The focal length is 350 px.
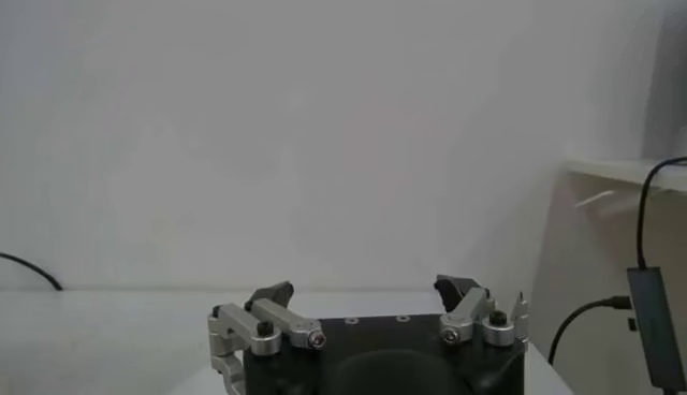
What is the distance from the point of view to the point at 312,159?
0.539m

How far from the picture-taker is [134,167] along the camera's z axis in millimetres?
552

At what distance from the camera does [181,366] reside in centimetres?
40.0

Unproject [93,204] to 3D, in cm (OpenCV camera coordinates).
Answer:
(-41.2, 0.0, 57.0)

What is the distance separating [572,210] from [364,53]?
388 mm

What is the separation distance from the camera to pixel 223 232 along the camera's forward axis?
0.574m

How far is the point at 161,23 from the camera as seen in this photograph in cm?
49.7

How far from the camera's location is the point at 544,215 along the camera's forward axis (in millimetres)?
546

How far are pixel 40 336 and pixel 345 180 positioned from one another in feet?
1.520

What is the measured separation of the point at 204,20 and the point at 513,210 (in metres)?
0.534

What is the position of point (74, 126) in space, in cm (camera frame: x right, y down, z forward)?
(-41.9, -12.0, 53.8)

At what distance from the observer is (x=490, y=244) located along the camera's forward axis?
0.562 m

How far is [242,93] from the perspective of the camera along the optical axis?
517 millimetres

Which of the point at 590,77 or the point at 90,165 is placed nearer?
the point at 590,77

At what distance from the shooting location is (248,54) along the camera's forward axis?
19.80 inches

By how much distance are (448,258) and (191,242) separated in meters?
0.420

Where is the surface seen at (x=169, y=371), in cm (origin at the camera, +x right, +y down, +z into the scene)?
(-19.9, 18.7, 39.1)

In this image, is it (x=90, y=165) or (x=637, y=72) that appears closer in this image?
(x=637, y=72)

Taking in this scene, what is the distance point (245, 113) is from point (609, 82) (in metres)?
0.524

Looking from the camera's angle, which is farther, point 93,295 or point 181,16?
point 93,295

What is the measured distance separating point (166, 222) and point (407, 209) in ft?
1.275
